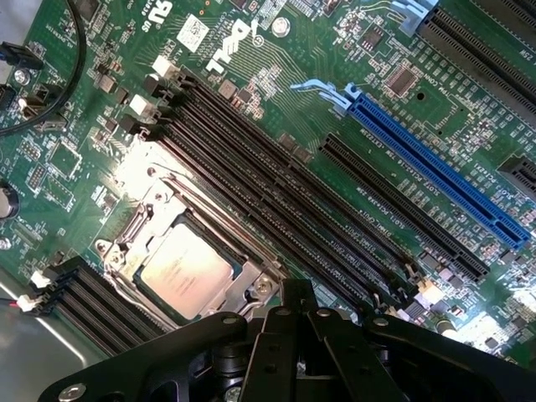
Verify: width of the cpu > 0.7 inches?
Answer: Yes
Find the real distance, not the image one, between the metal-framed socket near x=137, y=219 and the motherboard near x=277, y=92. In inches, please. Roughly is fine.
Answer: Roughly 4 inches
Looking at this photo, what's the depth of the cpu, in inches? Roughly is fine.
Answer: Roughly 7 inches
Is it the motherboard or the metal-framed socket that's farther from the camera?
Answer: The metal-framed socket
